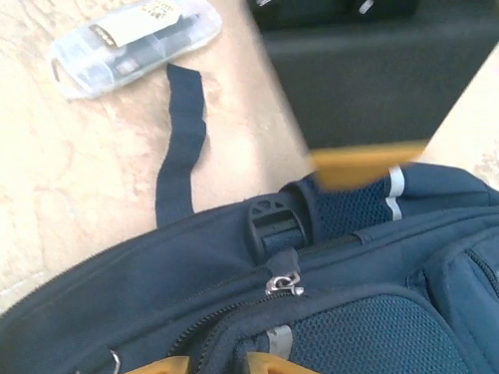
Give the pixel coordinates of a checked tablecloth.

Not visible.

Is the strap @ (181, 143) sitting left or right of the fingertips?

Left.

